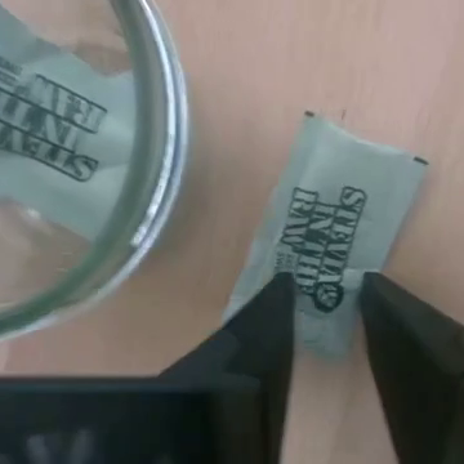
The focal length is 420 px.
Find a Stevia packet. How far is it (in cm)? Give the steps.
Location: (325, 240)
Edge pixels: (263, 214), (385, 263)
Span in pixels = sqrt((385 - 263)^2 + (263 - 214)^2) = 131 px
Physical span: about 3.4 cm
Distance from the camera = focal length * physical span / span in pixels = 420 * 3.4 / 131 = 10.9 cm
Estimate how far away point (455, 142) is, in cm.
10.6
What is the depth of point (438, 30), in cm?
10.4
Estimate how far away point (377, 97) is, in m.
0.106
